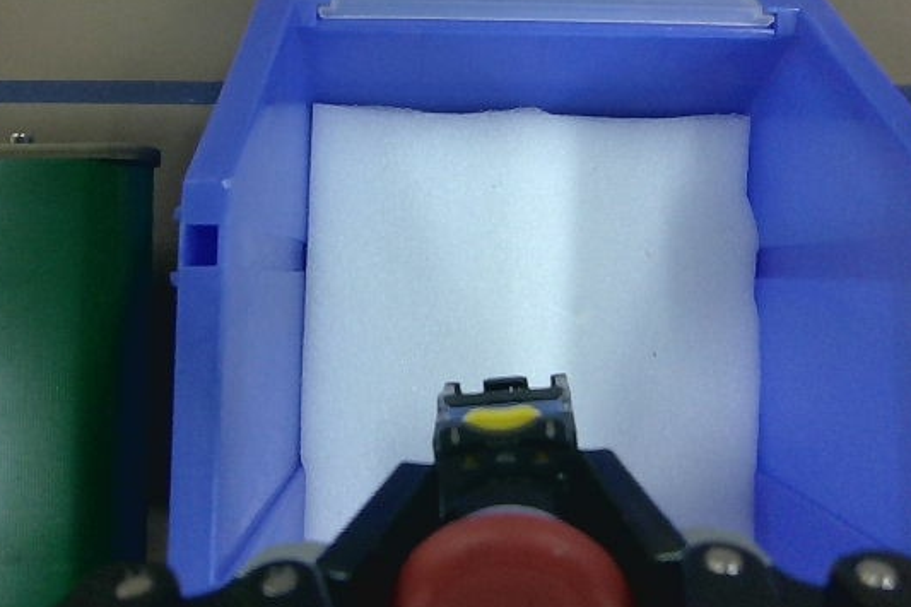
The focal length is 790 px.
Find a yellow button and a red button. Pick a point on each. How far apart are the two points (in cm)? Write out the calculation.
Yellow button: at (510, 418), depth ≈ 15.3 cm
Red button: at (491, 566), depth ≈ 11.4 cm
Difference in the image plane ≈ 1.2 cm
Depth difference = 15.3 - 11.4 = 3.9 cm
Total distance = sqrt(difference in the image plane^2 + depth difference^2) = sqrt(1.2^2 + 3.9^2) = 4.1 cm
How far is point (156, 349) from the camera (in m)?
0.29
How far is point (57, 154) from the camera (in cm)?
26.1
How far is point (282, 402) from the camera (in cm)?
26.4
